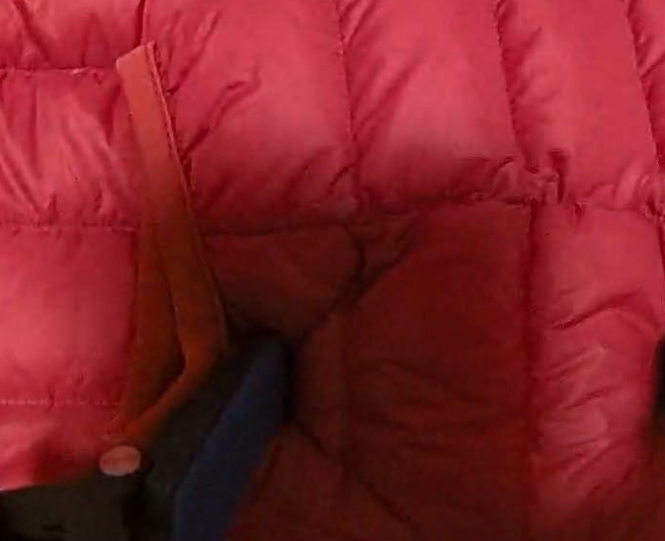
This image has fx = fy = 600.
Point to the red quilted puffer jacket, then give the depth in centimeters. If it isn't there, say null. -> x=443, y=155, 10.9 cm
